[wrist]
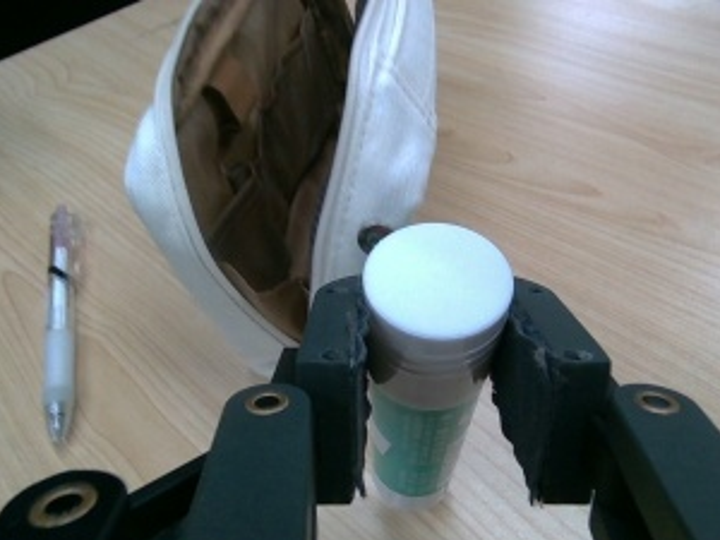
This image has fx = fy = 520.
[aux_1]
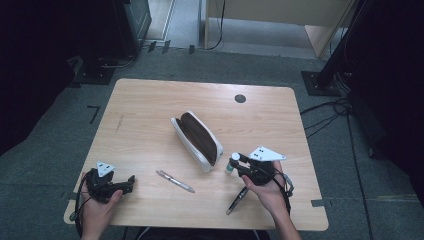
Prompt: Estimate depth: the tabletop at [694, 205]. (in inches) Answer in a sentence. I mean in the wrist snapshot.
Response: It's 9.8 inches away.

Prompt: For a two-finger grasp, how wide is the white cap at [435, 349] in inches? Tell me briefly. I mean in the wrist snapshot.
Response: 1.0 inches or so.

